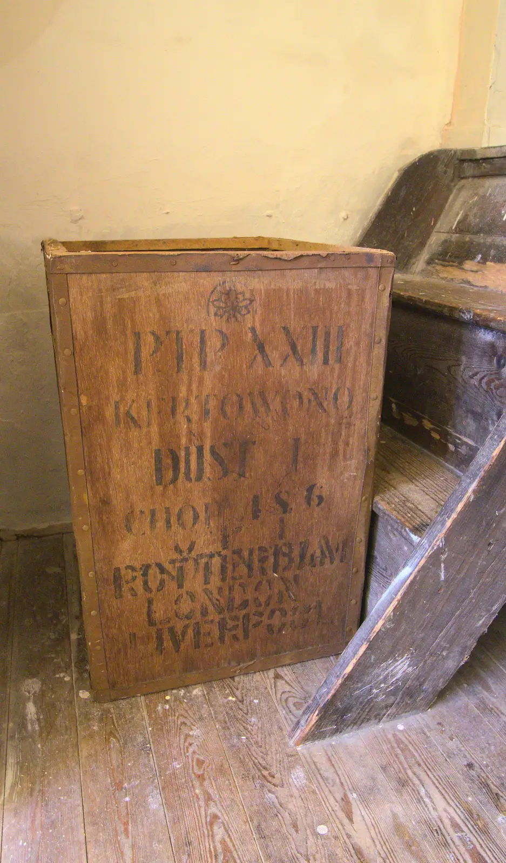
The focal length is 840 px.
[request] Give me the longest visible dimension of the old wooden crate. Measure in centimeters. A rough figure will do. Just the number.
[reply] 61
[request] Any idea how wide the old wooden crate is (centimeters)? A rough figure will do. Just the number.
[reply] 42
[request] Quick one: depth of the old wooden crate (centimeters)? A rough figure will do. Just the number.
[reply] 116
